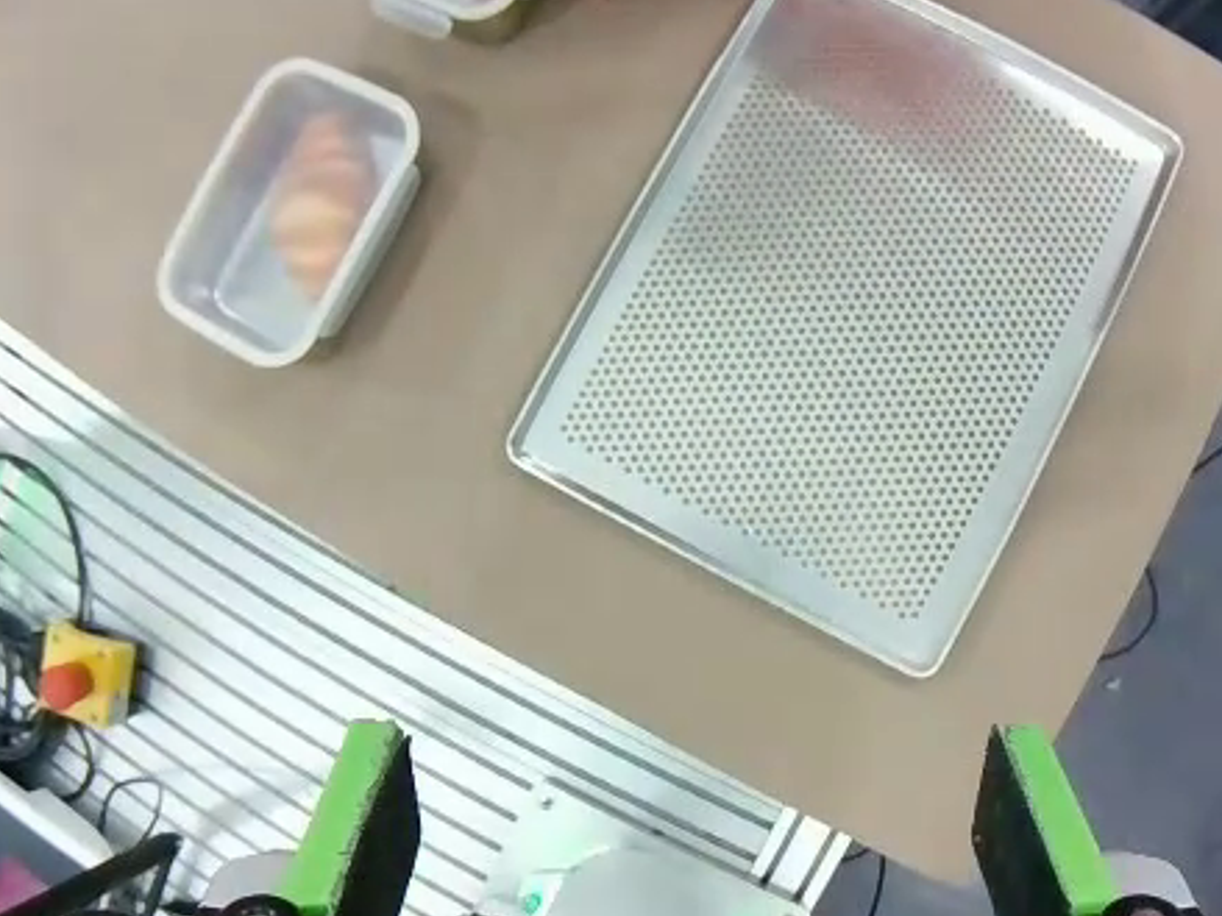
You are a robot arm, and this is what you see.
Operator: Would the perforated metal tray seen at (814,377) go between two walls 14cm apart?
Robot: No.
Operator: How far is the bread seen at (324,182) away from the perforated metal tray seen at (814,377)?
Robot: 34.4cm.
